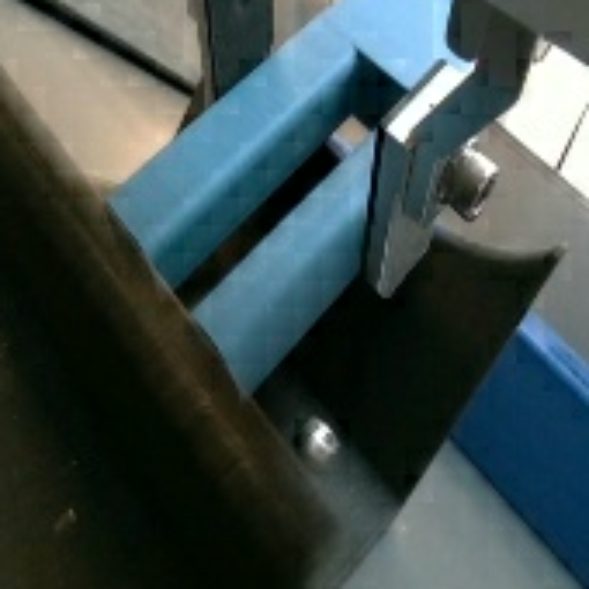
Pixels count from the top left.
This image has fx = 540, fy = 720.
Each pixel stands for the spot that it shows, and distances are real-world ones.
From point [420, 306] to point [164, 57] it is 12.3 inches.
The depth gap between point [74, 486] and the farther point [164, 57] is 12.0 inches.
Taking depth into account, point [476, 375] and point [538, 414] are 4.4 inches apart.
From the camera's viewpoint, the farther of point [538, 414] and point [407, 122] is point [538, 414].
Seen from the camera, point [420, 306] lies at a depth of 6.0 inches.
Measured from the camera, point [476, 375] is 5.7 inches away.
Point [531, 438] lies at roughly 9.4 inches from the camera.
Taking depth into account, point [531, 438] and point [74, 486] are 8.0 inches apart.
